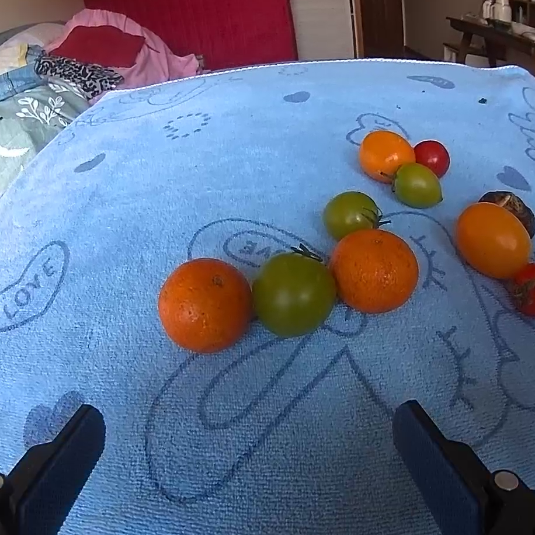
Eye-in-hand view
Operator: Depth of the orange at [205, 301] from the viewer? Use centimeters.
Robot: about 13.4 cm
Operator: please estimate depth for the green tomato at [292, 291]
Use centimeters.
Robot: about 13.8 cm
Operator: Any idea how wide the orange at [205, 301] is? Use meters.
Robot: about 0.037 m
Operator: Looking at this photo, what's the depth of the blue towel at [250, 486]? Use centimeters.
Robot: about 11.4 cm
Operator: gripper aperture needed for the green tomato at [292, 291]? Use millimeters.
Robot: about 32 mm
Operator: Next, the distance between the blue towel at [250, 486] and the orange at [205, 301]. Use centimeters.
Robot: about 6.9 cm
